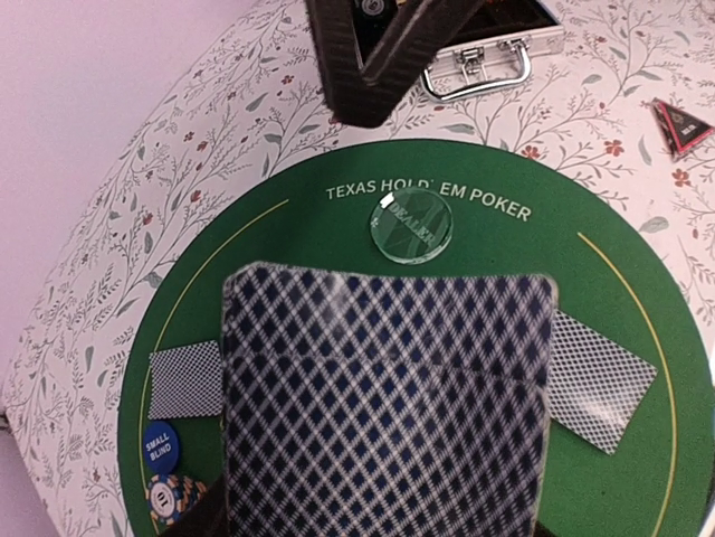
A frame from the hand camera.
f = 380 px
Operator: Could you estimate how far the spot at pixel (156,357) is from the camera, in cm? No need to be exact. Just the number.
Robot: 30
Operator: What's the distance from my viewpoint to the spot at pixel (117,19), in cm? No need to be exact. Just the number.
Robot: 38
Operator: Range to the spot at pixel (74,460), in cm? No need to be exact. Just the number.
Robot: 30
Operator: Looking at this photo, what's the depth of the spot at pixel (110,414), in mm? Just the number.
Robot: 309
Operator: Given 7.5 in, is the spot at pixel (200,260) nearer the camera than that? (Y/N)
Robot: N.
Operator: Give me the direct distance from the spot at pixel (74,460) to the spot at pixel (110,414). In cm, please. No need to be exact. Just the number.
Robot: 9
